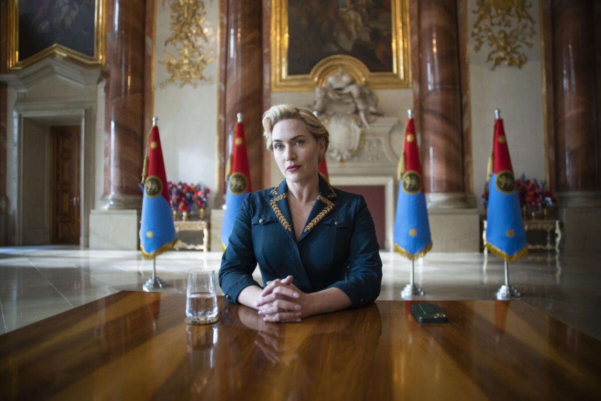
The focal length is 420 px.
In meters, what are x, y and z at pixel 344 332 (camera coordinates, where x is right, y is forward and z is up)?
(0.12, 1.10, -0.35)

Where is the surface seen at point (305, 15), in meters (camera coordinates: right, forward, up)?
(0.11, 9.20, 4.09)

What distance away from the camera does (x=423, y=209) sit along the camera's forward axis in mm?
4785

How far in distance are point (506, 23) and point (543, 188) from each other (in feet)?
11.8

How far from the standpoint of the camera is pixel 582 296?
171 inches

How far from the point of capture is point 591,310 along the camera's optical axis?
382cm

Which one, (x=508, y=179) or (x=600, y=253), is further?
(x=600, y=253)

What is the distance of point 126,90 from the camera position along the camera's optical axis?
353 inches

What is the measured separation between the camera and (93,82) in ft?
31.0

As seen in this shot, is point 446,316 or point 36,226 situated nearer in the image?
point 446,316

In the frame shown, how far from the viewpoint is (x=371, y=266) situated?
1532mm

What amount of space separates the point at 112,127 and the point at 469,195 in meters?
7.68

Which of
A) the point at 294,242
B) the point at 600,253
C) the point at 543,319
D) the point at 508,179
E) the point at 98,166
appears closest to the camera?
the point at 543,319

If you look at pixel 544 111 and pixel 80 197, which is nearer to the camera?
pixel 544 111

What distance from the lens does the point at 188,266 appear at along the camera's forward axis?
6527 millimetres

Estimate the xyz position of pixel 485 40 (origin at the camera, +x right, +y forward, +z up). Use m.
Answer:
(3.91, 8.77, 3.39)

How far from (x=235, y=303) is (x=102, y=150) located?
30.5 feet

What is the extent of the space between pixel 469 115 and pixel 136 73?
722 cm

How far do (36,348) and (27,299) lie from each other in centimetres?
404

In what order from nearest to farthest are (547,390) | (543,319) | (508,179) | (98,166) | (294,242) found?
(547,390) → (543,319) → (294,242) → (508,179) → (98,166)

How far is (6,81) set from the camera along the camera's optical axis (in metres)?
9.85

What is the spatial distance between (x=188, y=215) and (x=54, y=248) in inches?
127

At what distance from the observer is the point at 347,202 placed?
1.69m
